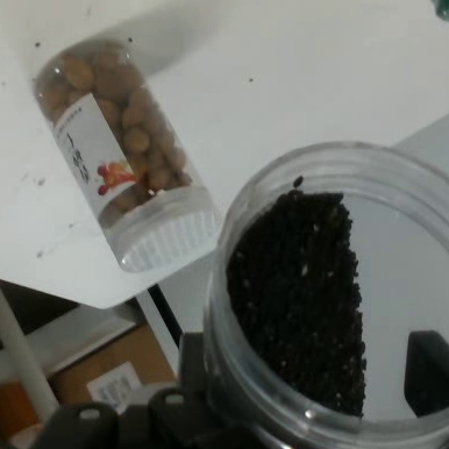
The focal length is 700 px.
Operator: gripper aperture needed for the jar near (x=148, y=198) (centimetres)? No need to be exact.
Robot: 6 cm
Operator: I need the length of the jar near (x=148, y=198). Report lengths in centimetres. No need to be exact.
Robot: 13 cm
